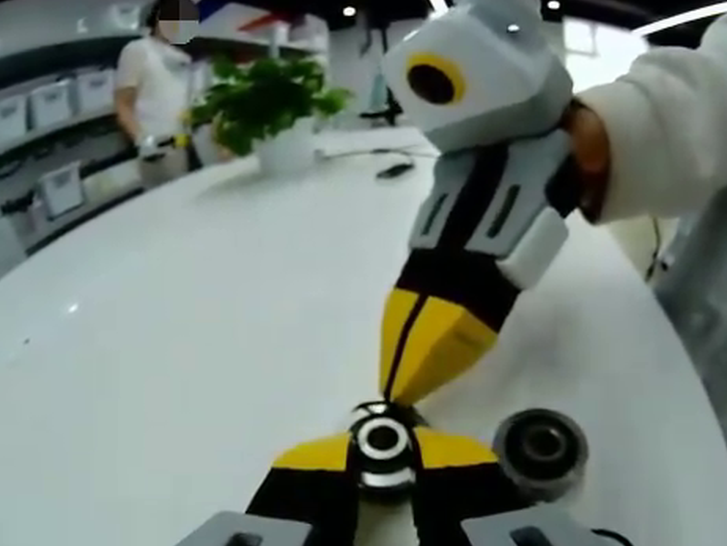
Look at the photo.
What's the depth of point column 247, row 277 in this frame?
approx. 0.299 m
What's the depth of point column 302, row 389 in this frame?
approx. 0.174 m
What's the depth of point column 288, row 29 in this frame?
approx. 3.087 m
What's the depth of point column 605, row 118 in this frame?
approx. 0.132 m
